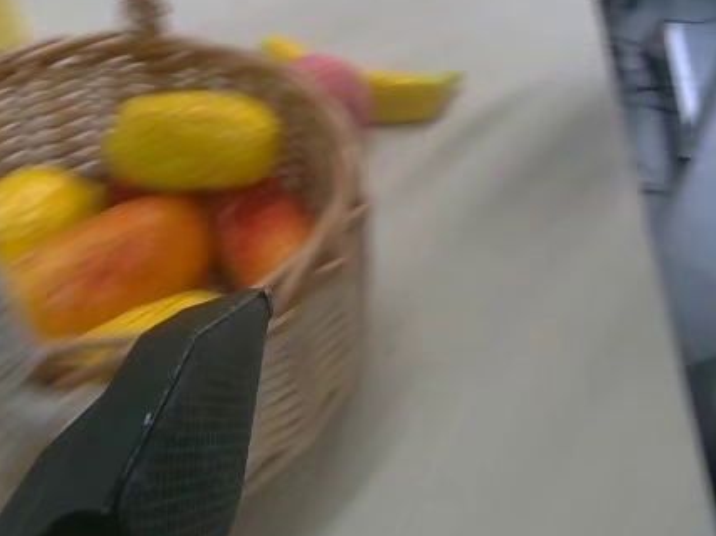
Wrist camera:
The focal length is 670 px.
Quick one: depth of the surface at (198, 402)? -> 7.5 cm
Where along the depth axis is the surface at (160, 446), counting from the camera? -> 6.6 cm
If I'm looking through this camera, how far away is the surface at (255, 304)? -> 9.8 cm
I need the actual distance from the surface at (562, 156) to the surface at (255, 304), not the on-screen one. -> 34.7 cm
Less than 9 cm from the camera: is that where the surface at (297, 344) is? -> no
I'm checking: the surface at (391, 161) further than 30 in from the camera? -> no
